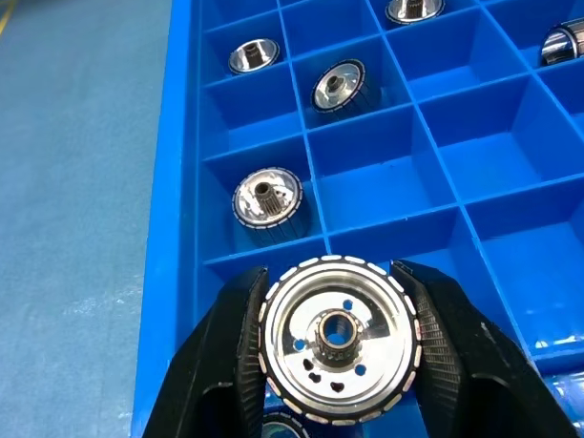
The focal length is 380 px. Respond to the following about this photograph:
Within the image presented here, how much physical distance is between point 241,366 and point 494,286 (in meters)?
0.086

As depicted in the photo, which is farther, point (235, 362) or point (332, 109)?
point (332, 109)

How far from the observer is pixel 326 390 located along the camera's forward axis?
0.271 feet

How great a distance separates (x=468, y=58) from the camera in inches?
8.48

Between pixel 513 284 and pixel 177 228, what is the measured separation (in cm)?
13.6

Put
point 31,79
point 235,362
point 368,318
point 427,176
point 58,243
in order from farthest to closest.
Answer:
point 31,79 > point 58,243 > point 427,176 > point 368,318 > point 235,362

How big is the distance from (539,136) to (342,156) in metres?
0.089

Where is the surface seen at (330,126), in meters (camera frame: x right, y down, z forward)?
(0.018, -0.043, 0.175)

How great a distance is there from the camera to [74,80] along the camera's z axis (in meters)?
0.327

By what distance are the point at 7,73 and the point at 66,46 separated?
62 mm

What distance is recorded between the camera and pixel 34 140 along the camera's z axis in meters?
0.295

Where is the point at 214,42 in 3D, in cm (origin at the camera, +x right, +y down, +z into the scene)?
(-4.9, -11.2, 23.8)

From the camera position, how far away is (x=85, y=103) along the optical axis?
1.002 feet

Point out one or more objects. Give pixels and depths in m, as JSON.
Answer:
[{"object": "metal roller", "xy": [339, 340], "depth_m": 0.090}]

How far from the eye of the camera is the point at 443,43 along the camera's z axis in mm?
208

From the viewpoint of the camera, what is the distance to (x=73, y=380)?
18.3 centimetres

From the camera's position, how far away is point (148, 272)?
131 mm

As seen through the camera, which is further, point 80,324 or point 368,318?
point 80,324
